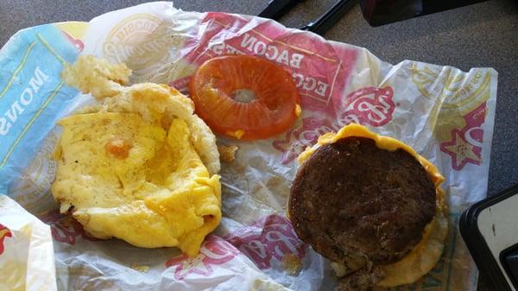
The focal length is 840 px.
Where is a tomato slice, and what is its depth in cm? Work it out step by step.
Position in the image: (245, 97)
Opposite edges: (189, 84), (300, 110)
Apparent size = sqrt((300 - 189)**2 + (110 - 84)**2) = 114 px
Real size ~ 7.3 cm
Depth = focal length * real size / apparent size = 840 * 7.3 / 114 = 53.8 cm
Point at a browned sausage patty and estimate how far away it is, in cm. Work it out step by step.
Position in the image: (361, 201)
Opposite edges: (290, 196), (433, 206)
Apparent size = sqrt((433 - 290)**2 + (206 - 196)**2) = 143 px
Real size ~ 8.0 cm
Depth = focal length * real size / apparent size = 840 * 8.0 / 143 = 47.0 cm
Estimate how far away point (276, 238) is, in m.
0.495
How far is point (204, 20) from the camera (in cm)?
56.8
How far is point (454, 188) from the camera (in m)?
0.496
